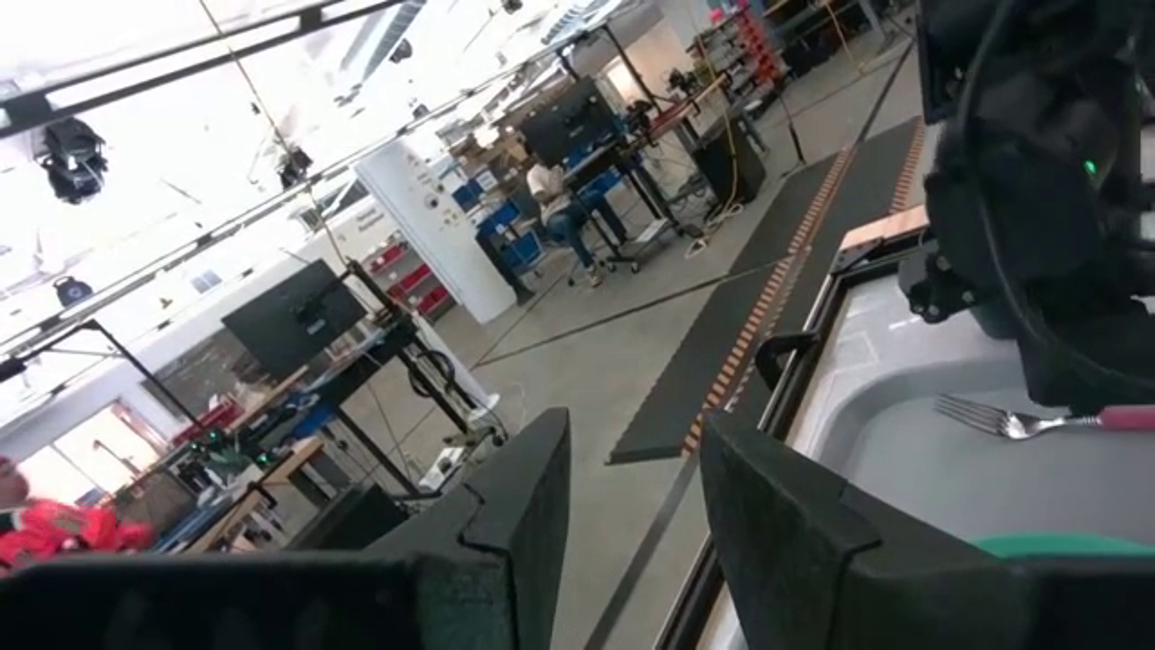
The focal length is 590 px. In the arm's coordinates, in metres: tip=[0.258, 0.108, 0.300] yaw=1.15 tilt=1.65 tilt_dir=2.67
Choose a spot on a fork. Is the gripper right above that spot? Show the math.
Fork: pixel (1013, 425)
Where the gripper would land: below the image
Offset right in the image ≈ 0.186 m
Offset up in the image ≈ 0.297 m
Image right, in the arm's axes = (cos(yaw), sin(yaw)) = (cos(1.15), sin(1.15)) = (0.408, 0.913)
Image up, in the arm's axes = (-sin(yaw), cos(yaw)) = (-0.913, 0.408)
Move = offset right × image right + offset up × image up = 0.186 × (0.408, 0.913) + 0.297 × (-0.913, 0.408) = (-0.195, 0.291) m
Target = tip + move = (0.258, 0.108) + (-0.195, 0.291) = (0.063, 0.399) m
Distance to move = √((-0.195)² + 0.291²) = 0.350 m
Lined up (within 0.02 m)? 0.350 ≥ 0.02, so no
